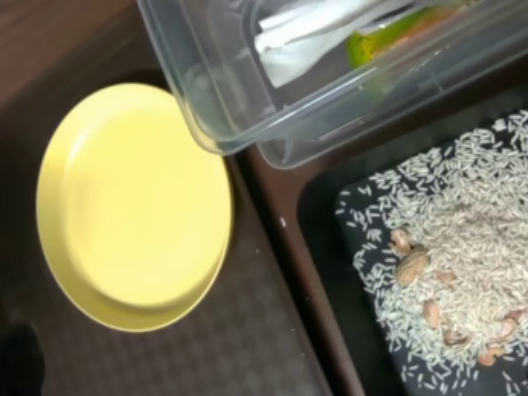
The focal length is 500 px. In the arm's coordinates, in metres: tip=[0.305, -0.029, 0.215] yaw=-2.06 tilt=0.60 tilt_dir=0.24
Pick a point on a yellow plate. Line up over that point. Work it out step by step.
Yellow plate: at (133, 191)
Where the gripper would land: (434, 247)
Offset right in the image ~ -0.225 m
Offset up in the image ~ 0.033 m
Image right, in the arm's axes = (cos(yaw), sin(yaw)) = (cos(-2.06), sin(-2.06)) = (-0.470, -0.883)
Image up, in the arm's axes = (-sin(yaw), cos(yaw)) = (0.883, -0.470)
Move = offset right * image right + offset up * image up = -0.225 * (-0.470, -0.883) + 0.033 * (0.883, -0.470) = (0.135, 0.183) m
New position = tip + move = (0.305, -0.029) + (0.135, 0.183) = (0.440, 0.154) m
Length of the move = sqrt(0.135**2 + 0.183**2) = 0.227 m
Lined up already (within 0.02 m)? 0.227 >= 0.02, so no
